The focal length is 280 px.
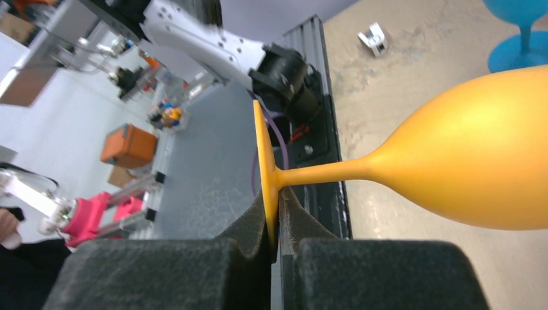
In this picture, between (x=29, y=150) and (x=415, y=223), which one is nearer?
(x=415, y=223)

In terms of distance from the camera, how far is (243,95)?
709 mm

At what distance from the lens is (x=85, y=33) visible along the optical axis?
950 millimetres

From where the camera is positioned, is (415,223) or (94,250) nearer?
(94,250)

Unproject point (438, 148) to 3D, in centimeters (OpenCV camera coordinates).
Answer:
(6.7, -0.5, 11.8)

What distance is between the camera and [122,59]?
4.901ft

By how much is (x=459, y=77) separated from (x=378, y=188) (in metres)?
0.193

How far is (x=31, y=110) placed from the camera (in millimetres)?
2170

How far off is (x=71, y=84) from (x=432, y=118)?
120.65 inches

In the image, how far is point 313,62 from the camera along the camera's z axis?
60.2cm

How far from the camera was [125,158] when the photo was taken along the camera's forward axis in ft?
4.216

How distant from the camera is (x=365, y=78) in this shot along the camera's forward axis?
1.633 ft

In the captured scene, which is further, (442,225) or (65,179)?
(65,179)

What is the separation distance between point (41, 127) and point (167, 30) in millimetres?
2466

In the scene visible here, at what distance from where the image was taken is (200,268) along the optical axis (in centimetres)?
3.2

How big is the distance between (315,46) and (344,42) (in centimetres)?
7.3

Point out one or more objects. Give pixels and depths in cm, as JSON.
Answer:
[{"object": "bowl", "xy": [479, 174], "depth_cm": 11.1}]

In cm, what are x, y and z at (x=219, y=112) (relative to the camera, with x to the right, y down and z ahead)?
(-16.0, -12.7, 74.9)
